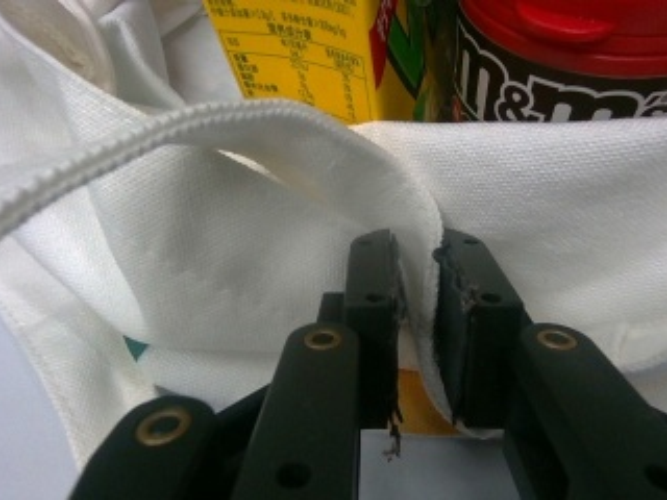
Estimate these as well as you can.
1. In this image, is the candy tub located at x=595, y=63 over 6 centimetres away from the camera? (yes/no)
Yes.
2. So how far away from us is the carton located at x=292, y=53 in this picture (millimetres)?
101 millimetres.
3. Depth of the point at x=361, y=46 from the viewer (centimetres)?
About 9.0 centimetres from the camera.
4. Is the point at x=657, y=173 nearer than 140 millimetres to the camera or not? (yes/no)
Yes.
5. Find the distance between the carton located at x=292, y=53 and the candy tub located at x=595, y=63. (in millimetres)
62 millimetres or so.
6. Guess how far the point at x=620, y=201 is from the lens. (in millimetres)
Somewhere near 91 millimetres.
